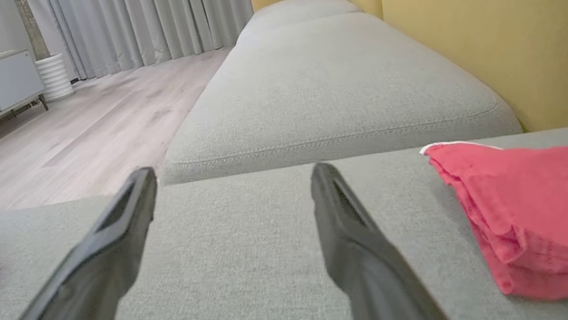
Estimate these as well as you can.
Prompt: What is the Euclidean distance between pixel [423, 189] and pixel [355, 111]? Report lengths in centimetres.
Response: Approximately 27.8 cm

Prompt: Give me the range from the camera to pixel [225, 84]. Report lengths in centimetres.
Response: Approximately 88.1 cm

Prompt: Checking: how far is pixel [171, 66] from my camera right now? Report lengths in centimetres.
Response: Approximately 324.6 cm

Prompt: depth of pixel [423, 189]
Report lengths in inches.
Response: Approximately 13.4 in

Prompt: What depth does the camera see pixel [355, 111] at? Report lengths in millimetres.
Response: Approximately 602 mm

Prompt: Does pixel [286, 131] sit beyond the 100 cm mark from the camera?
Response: No

